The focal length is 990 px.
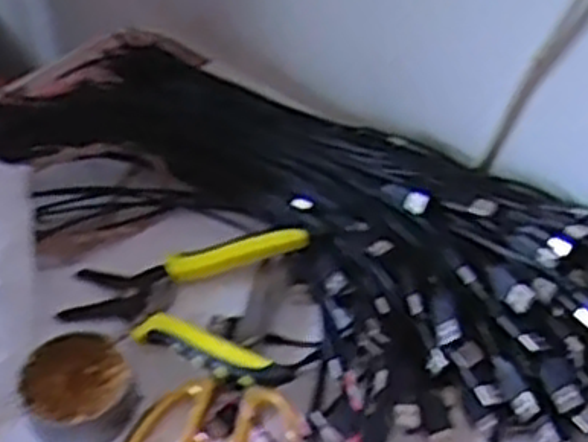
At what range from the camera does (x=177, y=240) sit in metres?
0.641

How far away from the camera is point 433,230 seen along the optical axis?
59.0 cm

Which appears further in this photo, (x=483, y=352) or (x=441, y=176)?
(x=441, y=176)

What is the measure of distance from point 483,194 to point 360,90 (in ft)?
0.462

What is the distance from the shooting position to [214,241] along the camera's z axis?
2.084 ft

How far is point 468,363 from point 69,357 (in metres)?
0.225

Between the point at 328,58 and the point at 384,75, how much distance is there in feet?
0.164

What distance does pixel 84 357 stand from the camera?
0.567 m

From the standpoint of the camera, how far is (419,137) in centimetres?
67.3

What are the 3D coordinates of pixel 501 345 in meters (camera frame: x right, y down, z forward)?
(0.112, 0.067, 0.535)

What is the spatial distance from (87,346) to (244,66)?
29.1cm

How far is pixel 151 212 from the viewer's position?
0.647 m

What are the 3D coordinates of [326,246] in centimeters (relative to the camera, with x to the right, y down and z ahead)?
(2.0, 1.5, 60.2)

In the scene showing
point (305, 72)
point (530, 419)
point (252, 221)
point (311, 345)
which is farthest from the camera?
point (305, 72)

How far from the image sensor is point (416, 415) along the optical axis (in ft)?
1.727

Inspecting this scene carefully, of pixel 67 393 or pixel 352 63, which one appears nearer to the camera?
pixel 67 393

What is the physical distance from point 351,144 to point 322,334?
0.462 feet

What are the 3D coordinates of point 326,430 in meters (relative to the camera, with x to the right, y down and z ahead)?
(0.016, 0.102, 0.483)

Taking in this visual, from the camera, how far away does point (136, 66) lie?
74.7cm

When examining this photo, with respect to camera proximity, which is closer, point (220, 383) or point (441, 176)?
point (220, 383)

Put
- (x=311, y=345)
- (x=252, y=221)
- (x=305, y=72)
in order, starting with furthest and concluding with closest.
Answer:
(x=305, y=72)
(x=252, y=221)
(x=311, y=345)

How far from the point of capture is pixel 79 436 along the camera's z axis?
0.538m

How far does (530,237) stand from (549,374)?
0.086 metres
